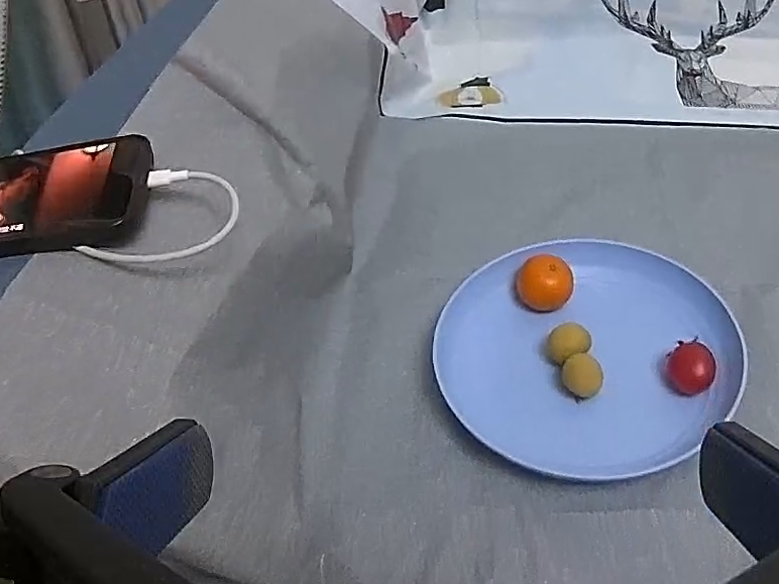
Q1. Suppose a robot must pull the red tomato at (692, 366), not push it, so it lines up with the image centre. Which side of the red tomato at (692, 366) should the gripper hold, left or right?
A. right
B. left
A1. B

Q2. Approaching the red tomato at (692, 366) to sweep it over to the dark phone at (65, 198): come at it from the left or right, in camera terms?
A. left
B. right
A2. B

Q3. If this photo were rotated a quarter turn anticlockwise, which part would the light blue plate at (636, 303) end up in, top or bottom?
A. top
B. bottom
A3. A

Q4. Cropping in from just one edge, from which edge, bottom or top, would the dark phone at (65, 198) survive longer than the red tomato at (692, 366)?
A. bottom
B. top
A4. A

